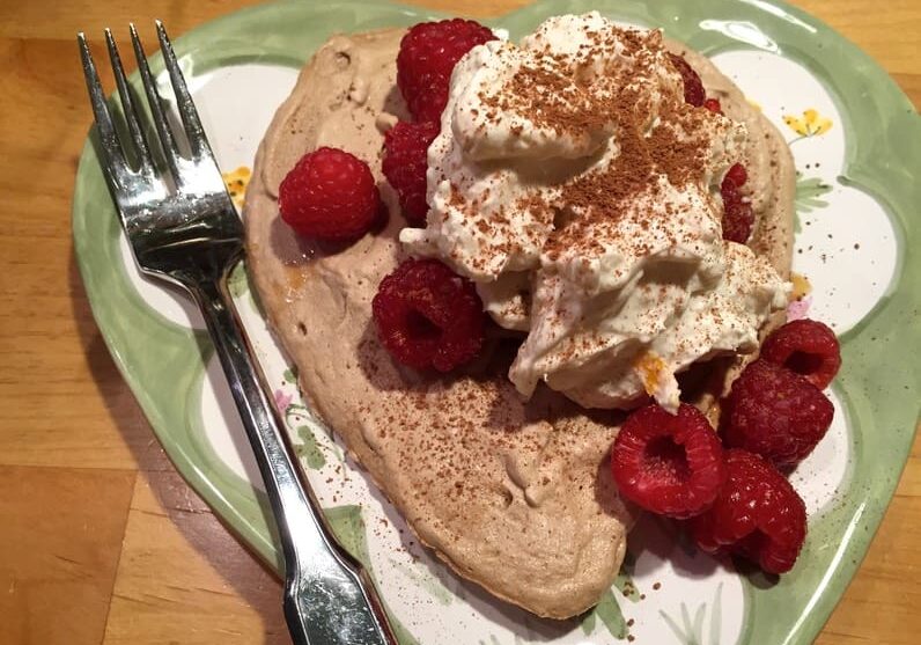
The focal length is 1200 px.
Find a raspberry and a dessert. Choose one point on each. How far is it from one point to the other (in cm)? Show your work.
Raspberry: at (753, 515), depth ≈ 24.0 cm
Dessert: at (468, 403), depth ≈ 25.5 cm
Difference across the image ≈ 6.1 cm
Depth difference = 25.5 - 24.0 = 1.5 cm
Straight-line distance = √(difference across the image² + depth difference²) = √(6.1² + 1.5²) = 6.3 cm
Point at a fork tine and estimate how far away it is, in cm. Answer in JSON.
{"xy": [156, 108], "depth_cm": 28.4}
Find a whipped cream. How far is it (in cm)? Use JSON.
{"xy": [591, 213], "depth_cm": 23.7}
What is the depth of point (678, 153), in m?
0.24
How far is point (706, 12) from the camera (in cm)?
31.0
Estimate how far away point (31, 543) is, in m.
0.27
